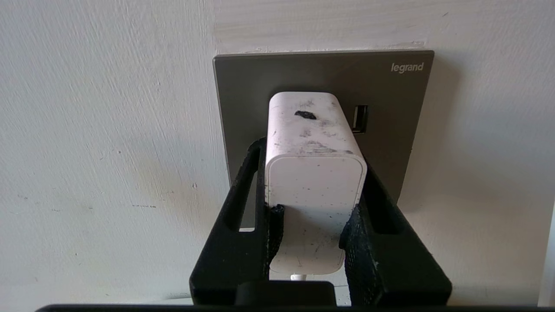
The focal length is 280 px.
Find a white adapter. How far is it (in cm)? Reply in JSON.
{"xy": [315, 172], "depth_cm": 8.9}
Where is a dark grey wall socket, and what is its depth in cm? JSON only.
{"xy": [376, 80], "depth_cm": 12.7}
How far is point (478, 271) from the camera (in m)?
0.197
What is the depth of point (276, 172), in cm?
9.0
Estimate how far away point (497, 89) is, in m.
0.138
